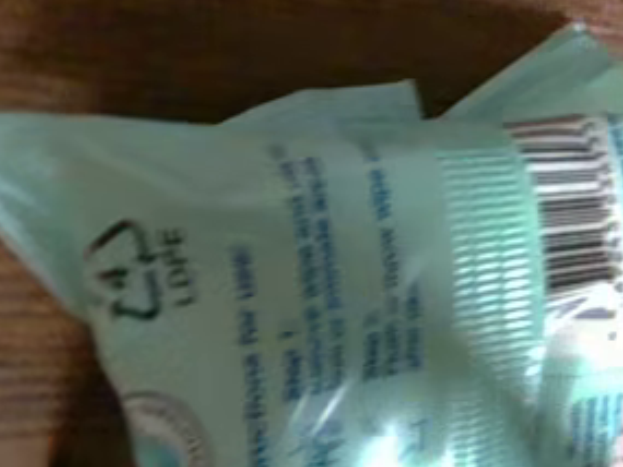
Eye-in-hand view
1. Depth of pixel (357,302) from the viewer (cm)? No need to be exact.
7 centimeters
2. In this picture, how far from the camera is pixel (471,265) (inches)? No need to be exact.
3 inches
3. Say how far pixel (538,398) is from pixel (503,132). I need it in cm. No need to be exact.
3 centimeters
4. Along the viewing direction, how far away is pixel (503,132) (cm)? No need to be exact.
8 centimeters
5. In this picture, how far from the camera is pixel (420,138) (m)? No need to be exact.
0.07 meters
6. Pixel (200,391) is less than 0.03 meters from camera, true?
No
